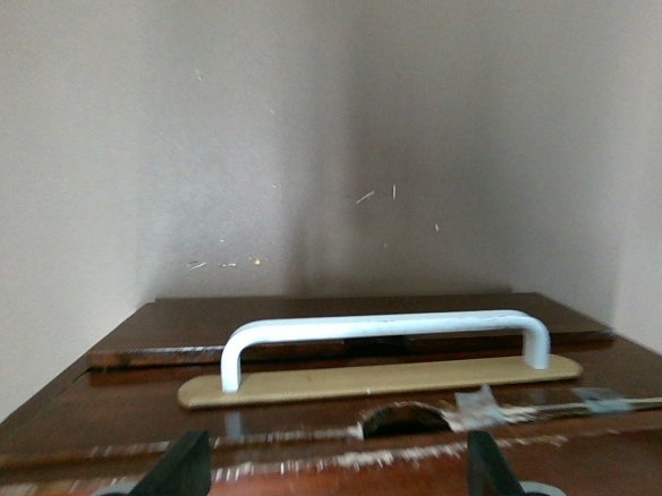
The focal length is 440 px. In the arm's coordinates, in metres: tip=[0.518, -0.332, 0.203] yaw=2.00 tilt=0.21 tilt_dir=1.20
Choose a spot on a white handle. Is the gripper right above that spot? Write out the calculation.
White handle: at (273, 331)
Where the gripper would land: (329, 379)
Gap right in the image ≈ -0.026 m
Gap up in the image ≈ 0.025 m
Image right, in the arm's axes = (cos(yaw), sin(yaw)) = (cos(2.00), sin(2.00)) = (-0.416, 0.909)
Image up, in the arm's axes = (-sin(yaw), cos(yaw)) = (-0.909, -0.416)
Move = gap right * image right + gap up * image up = -0.026 * (-0.416, 0.909) + 0.025 * (-0.909, -0.416) = (-0.012, -0.034) m
New position = tip + move = (0.518, -0.332) + (-0.012, -0.034) = (0.506, -0.366) m
Length of the move = sqrt((-0.012)^2 + (-0.034)^2) = 0.036 m
Lined up (within 0.02 m)? 0.036 >= 0.02, so no
